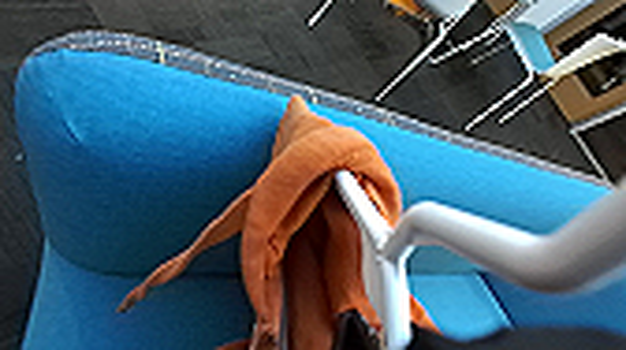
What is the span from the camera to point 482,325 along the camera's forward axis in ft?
2.942

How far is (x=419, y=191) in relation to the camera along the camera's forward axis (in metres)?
0.414

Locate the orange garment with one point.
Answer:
(307,199)
